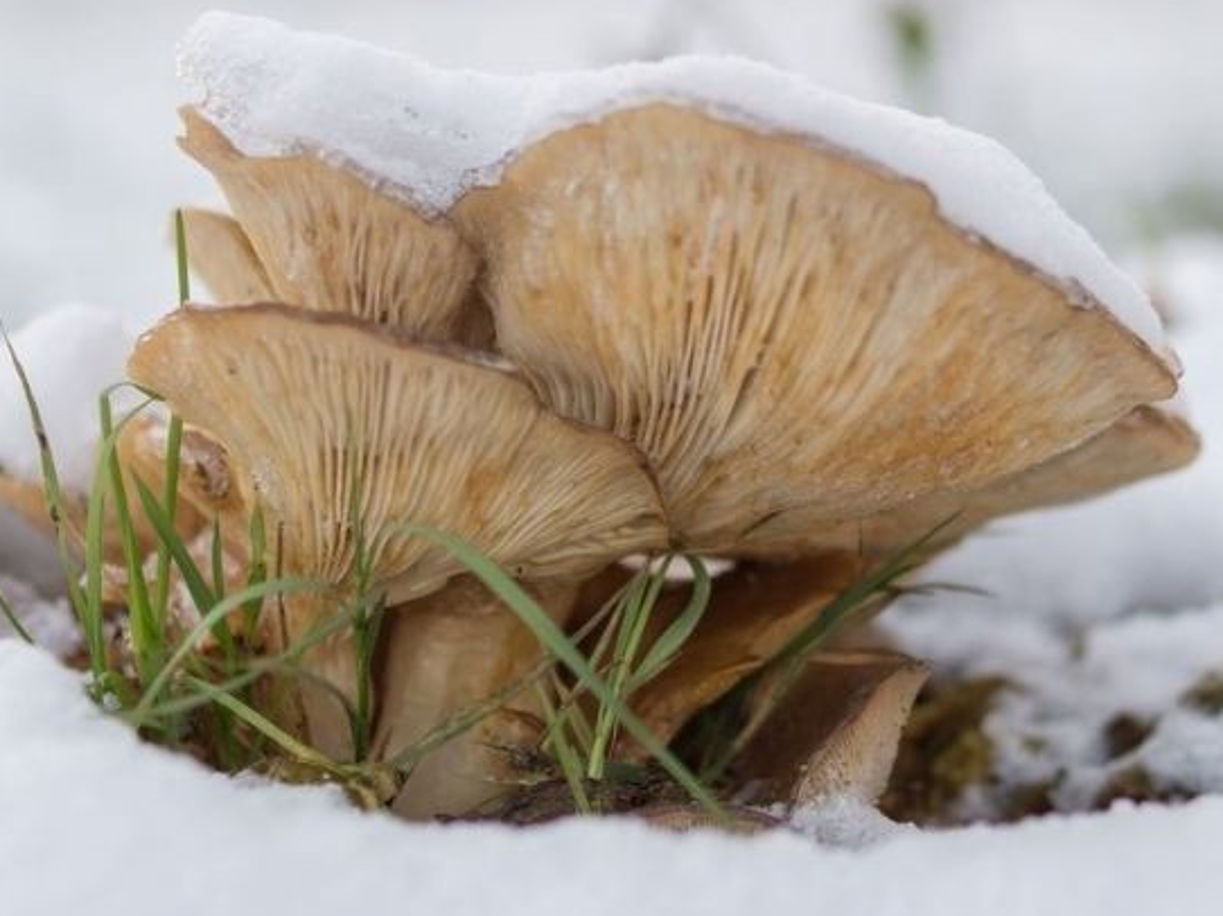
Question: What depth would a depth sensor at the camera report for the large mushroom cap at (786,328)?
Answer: 34.3 cm

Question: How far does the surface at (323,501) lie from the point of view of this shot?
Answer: 36.0 cm

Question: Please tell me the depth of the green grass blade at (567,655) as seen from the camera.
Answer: 33.7 cm

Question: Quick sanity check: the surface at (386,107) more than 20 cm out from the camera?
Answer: Yes

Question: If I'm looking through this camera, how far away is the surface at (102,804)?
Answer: 31.6 cm

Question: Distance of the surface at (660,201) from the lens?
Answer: 33.1 cm

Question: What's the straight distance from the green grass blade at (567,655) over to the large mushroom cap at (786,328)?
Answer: 5.2 cm

